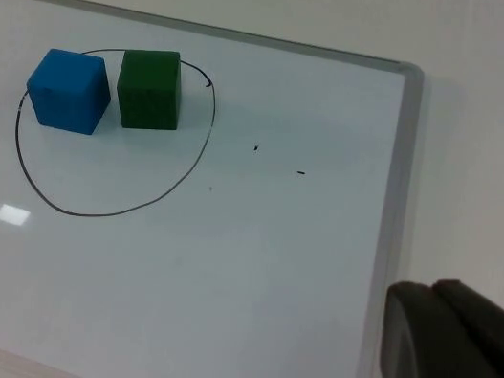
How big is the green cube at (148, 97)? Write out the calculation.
Real size: about 6.7 cm
Endpoints: (147, 128), (150, 51)
Size in the image = sqrt((150 - 147)^2 + (128 - 51)^2) = 77 px
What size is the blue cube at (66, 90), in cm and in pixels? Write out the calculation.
Real size: about 7.5 cm
Endpoints: (28, 83), (109, 99)
Size in the image = sqrt((109 - 28)^2 + (99 - 83)^2) = 83 px
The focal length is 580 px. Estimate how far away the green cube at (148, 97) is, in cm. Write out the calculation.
Depth = focal length * real size / size in the image = 580 * 6.7 / 77 = 50.5 cm
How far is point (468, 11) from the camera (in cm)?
64.5
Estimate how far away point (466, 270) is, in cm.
42.7
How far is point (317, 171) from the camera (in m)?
0.485
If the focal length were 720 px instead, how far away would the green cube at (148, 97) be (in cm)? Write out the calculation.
Depth = focal length * real size / size in the image = 720 * 6.7 / 77 = 62.6 cm
